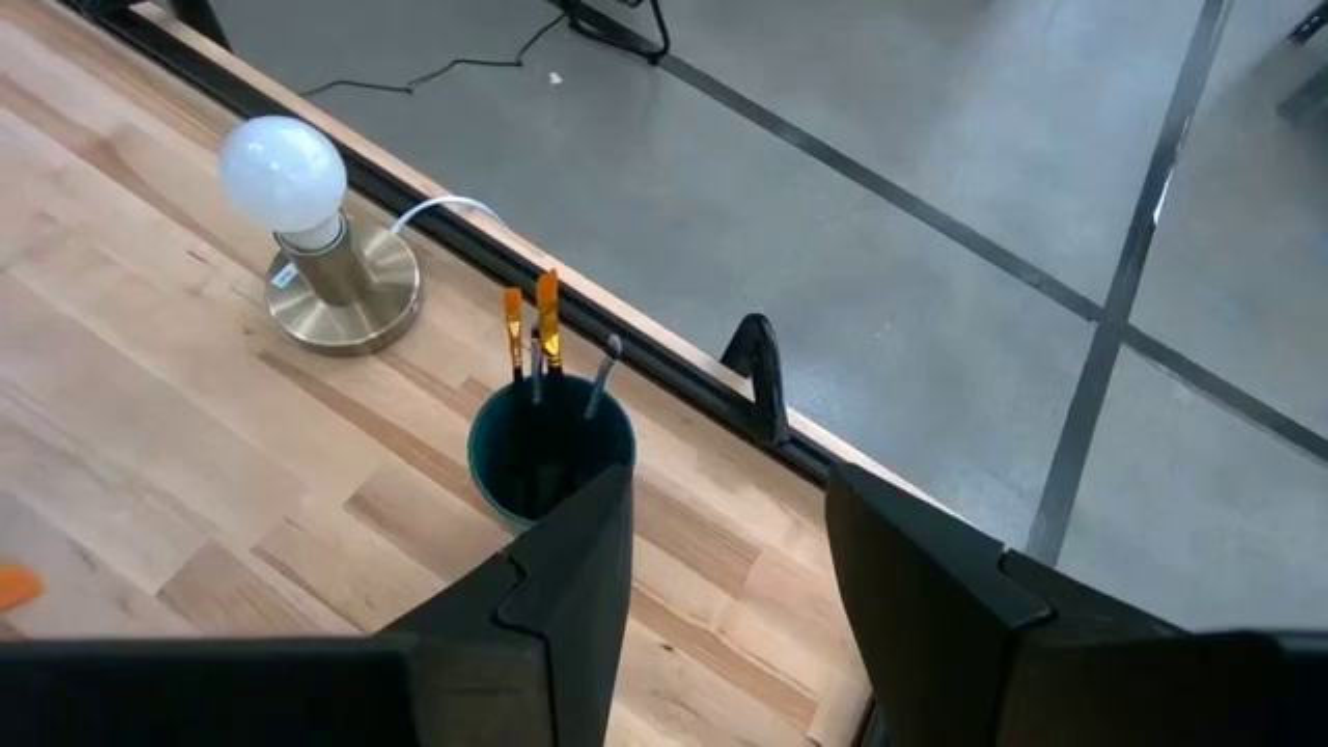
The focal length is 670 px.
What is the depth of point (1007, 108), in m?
2.116
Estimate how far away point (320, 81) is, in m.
1.610
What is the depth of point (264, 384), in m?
0.423
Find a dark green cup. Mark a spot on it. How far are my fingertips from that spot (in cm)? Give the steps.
Where the fingertips would meet: pixel (743, 487), depth: about 10.9 cm
Dark green cup: pixel (542, 449), depth: about 36.0 cm
Ahead = object depth - fingertip depth = 36.0 - 10.9 = 25.1 cm
Right of the fingertips: about -8.3 cm
Down from the fingertips: about 2.2 cm
Straight-line distance = sqrt(ahead^2 + right^2 + down^2) = sqrt(25.1^2 + (-8.3)^2 + 2.2^2) = 26.5 cm
